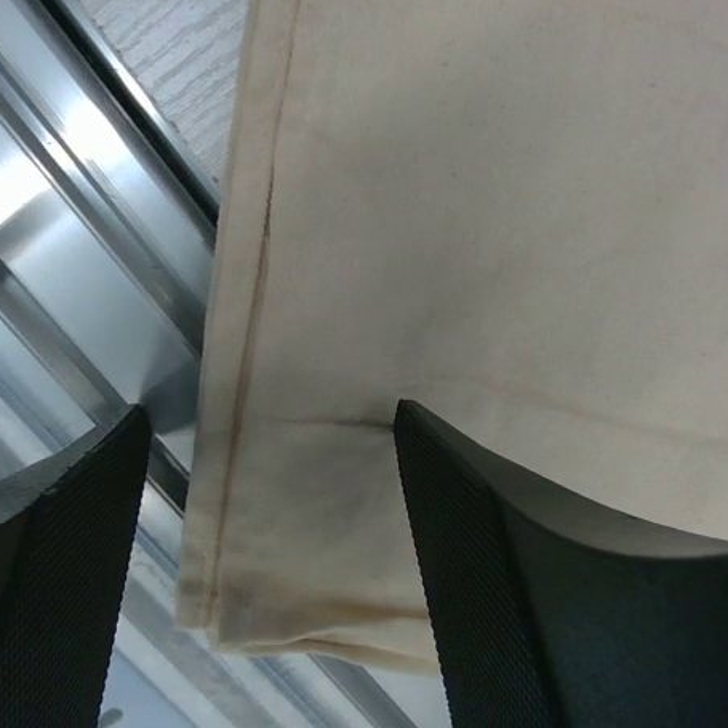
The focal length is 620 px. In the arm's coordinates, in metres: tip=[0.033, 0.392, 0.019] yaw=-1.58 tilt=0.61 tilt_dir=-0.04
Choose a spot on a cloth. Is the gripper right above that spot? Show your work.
Cloth: pixel (512, 188)
Going straight down, the gripper lands at: (271, 419)
Error right in the image ≈ 0.054 m
Error up in the image ≈ 0.056 m
Image right, in the arm's axes = (cos(yaw), sin(yaw)) = (cos(-1.58), sin(-1.58)) = (-0.009, -1.000)
Image up, in the arm's axes = (-sin(yaw), cos(yaw)) = (1.000, -0.009)
Move = error right × image right + error up × image up = 0.054 × (-0.009, -1.000) + 0.056 × (1.000, -0.009) = (0.056, -0.055) m
Target = tip + move = (0.033, 0.392) + (0.056, -0.055) = (0.089, 0.337) m
Length of the move = √(0.056² + (-0.055)²) = 0.078 m
Lined up (within 0.02 m)? 0.078 ≥ 0.02, so no
